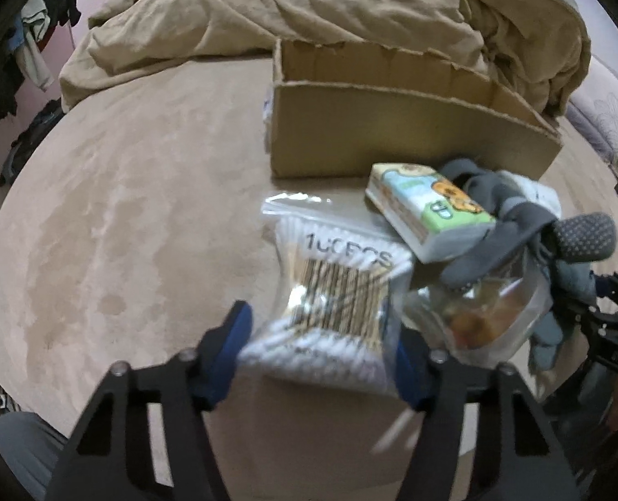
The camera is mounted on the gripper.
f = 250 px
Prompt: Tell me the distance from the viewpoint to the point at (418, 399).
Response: Depth: 6.2 centimeters.

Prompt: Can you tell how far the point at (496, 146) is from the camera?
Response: Depth: 12.6 centimeters.

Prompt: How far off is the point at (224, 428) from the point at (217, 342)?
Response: About 5.2 centimeters.

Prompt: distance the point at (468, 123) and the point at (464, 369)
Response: Straight line: 13.1 centimeters.

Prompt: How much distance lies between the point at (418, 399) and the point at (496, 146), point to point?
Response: Roughly 16.5 centimeters in a straight line.

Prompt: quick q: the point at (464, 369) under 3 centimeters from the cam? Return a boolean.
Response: false

